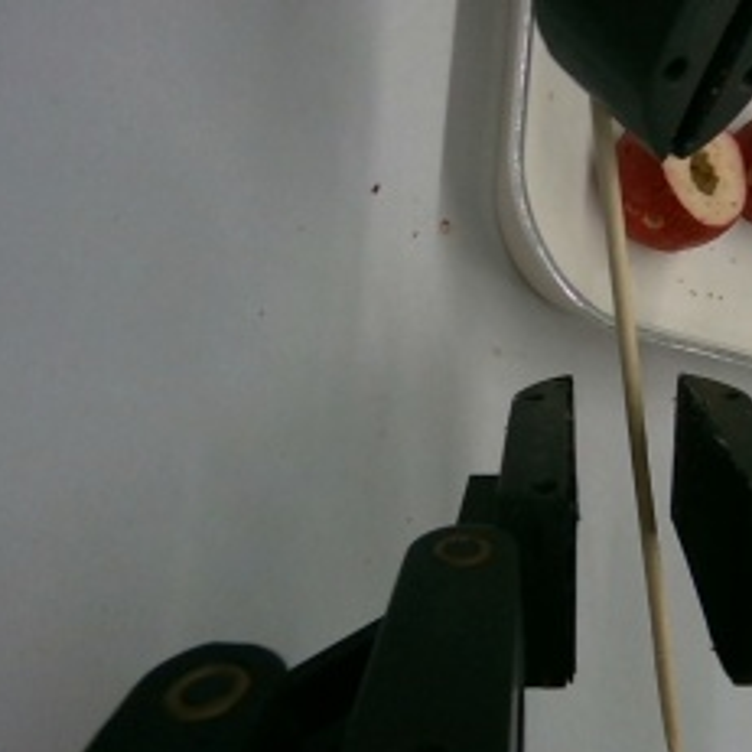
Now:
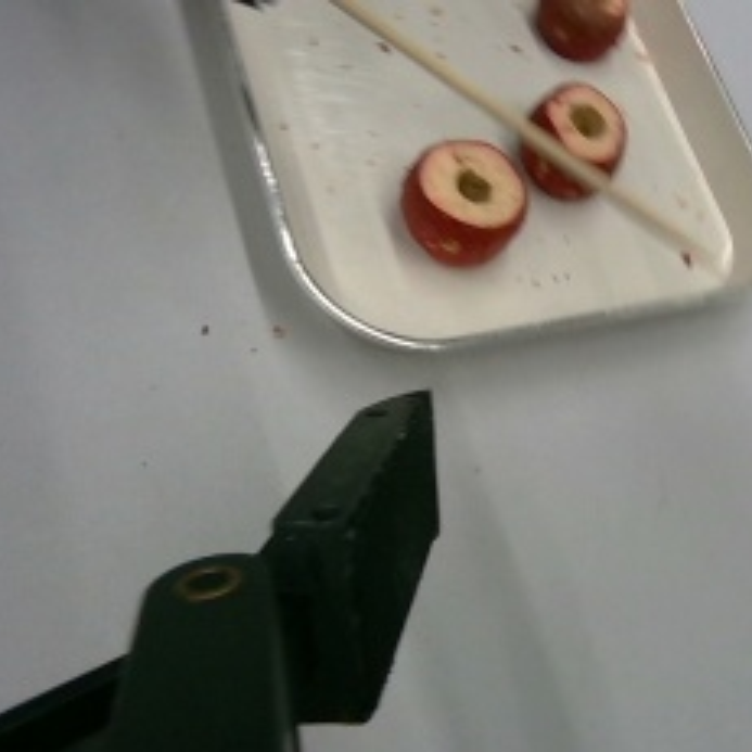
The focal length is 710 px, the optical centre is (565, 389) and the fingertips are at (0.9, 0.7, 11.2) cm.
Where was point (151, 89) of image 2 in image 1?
out of view
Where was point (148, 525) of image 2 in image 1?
[243, 384]
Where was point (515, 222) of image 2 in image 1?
[723, 228]
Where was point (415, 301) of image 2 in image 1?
[585, 254]
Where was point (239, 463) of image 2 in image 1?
[358, 353]
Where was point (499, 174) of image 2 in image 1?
[730, 171]
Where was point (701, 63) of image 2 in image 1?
out of view
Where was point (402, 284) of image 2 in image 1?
[580, 231]
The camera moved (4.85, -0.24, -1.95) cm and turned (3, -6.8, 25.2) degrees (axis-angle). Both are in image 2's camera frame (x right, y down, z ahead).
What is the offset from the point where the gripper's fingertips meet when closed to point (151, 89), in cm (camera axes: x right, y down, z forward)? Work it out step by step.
Match in image 1: out of view, so can't triangulate
Depth by eye ≈ 16.9 cm
Right of the camera ≈ -10.0 cm
Down from the camera ≈ -7.2 cm
From the fingertips = (right, down, depth) - fingertips = (-10.0, -7.2, 16.9) - (0.9, 0.7, 11.2) = (-10.9, -7.9, 5.7) cm
Is that point where the fingertips would close? no
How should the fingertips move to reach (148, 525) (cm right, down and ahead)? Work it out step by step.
Match in image 1: (243, 384)
Lens distortion: small
With the camera's turn undone = (243, 384) rotated by (-3, 6.8, -25.2) degrees = (371, 534)
Disparity in x = 371 - 148 = 223 px
Pixels from centre = 371 - 565 = -194 px
Depth = (focal length * move right - pixels from centre * move ahead) / disparity = (710 * 4.85 - (-194) * (-1.95)) / 223 = (3443.5 - 378.3) / 223 = 3065.2 / 223 = 13.7 cm
Right of the camera = (x - centre x) * depth / focal length = (148 - 565) * 13.7 / 710 = -8.0 cm
Down from the camera = (y - centre y) * depth / focal length = (525 - 389) * 13.7 / 710 = 2.6 cm
From the fingertips = (right, down, depth) - fingertips = (-8.0, 2.6, 13.7) - (0.9, 0.7, 11.2) = (-8.9, 1.9, 2.5) cm
Is that point where the fingertips would close? no
